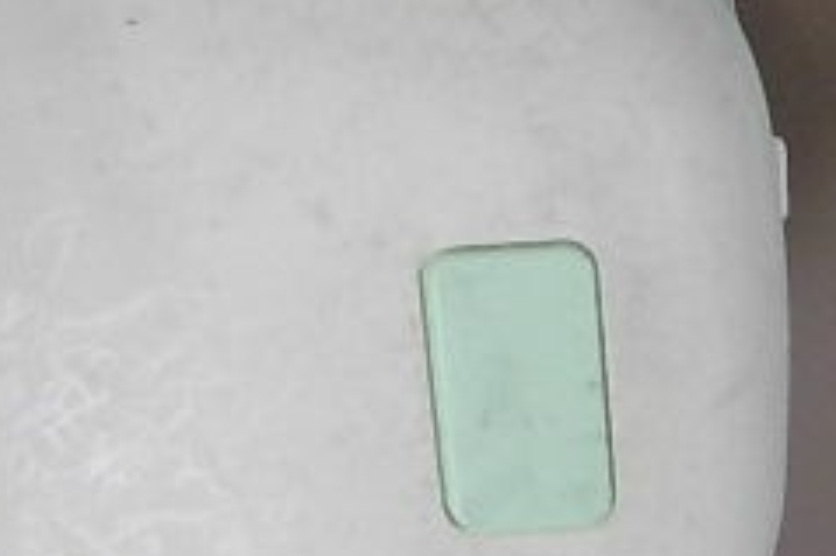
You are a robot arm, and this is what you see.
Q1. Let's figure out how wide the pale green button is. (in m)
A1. 0.025

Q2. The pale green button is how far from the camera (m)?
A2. 0.235

